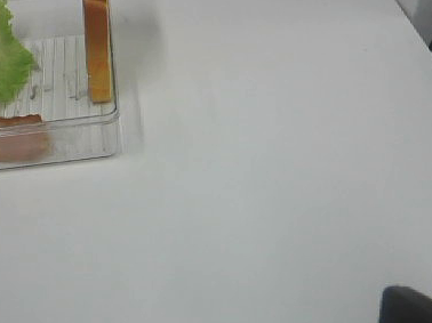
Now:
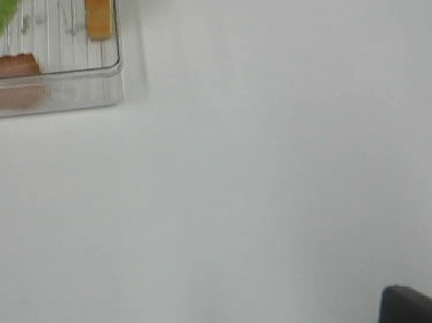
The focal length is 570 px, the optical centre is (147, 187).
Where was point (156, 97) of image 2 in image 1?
[151, 148]
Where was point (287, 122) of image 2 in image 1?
[274, 166]
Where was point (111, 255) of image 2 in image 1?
[108, 286]
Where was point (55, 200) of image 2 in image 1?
[56, 238]
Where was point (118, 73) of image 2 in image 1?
[115, 121]
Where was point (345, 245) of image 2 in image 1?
[335, 272]
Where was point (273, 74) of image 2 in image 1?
[260, 126]
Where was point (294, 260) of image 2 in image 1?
[286, 287]
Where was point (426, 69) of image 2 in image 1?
[401, 119]
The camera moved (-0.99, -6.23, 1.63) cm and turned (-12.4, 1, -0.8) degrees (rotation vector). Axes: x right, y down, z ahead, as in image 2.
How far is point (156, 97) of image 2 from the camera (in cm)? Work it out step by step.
Same point in image 1: (151, 148)
Lens distortion: small
With the camera's turn undone = (151, 148) rotated by (12.4, -1, 0.8) degrees = (142, 20)
Disparity in y = 20 - 97 = -77 px
Pixels from centre = 20 - 187 = -167 px
Depth = (focal length * move down - pixels from centre * move ahead) / disparity = (570 * (-6.23) - (-167) * 1.63) / (-77) = (-3551.1 - (-272.21)) / (-77) = -3278.89 / (-77) = 42.6 cm
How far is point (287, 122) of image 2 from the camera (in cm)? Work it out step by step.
Same point in image 1: (274, 166)
Lens distortion: small
With the camera's turn undone = (274, 166) rotated by (12.4, -1, 0.8) degrees = (269, 42)
Disparity in y = 42 - 122 = -80 px
Pixels from centre = 42 - 187 = -145 px
Depth = (focal length * move down - pixels from centre * move ahead) / disparity = (570 * (-6.23) - (-145) * 1.63) / (-80) = (-3551.1 - (-236.35)) / (-80) = -3314.75 / (-80) = 41.4 cm
